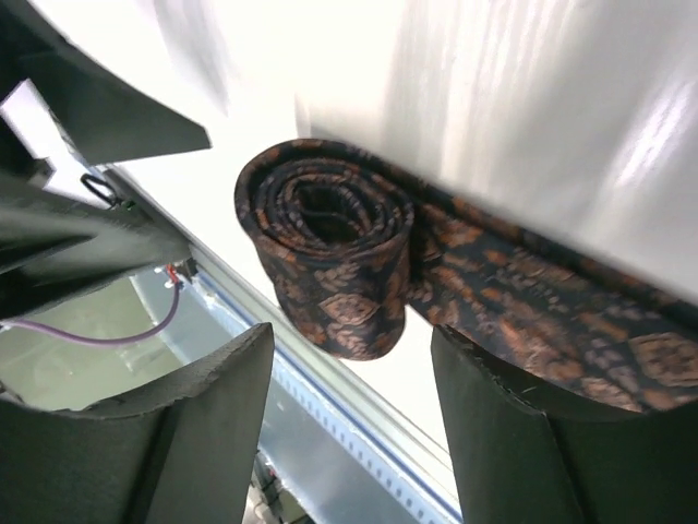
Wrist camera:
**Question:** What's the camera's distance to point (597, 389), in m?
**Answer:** About 0.152 m

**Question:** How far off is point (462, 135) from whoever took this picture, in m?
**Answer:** About 0.151 m

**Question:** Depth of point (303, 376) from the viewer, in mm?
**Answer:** About 421 mm

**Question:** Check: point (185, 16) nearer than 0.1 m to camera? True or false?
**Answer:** False

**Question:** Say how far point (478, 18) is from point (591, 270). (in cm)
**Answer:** About 8.5 cm

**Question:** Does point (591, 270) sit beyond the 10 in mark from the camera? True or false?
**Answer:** False

